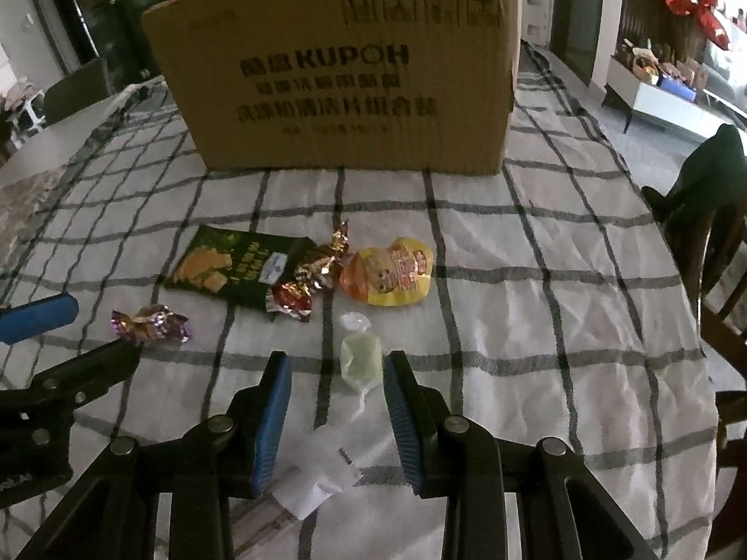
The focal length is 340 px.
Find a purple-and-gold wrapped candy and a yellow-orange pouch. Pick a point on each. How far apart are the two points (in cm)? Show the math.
Purple-and-gold wrapped candy: pixel (151, 322), depth ≈ 16.4 cm
Yellow-orange pouch: pixel (389, 273), depth ≈ 16.1 cm
Gap in the image plane ≈ 13.0 cm
Depth gap = 16.4 − 16.1 = 0.3 cm
Straight-line distance = √(gap in the image plane² + depth gap²) = √(13.0² + 0.3²) = 13.0 cm
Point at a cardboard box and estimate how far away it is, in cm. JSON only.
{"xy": [348, 73], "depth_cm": 17.0}
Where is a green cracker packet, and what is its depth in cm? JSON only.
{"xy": [236, 270], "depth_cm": 18.2}
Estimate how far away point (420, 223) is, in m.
0.196
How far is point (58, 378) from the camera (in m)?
0.086
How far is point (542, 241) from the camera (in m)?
0.174
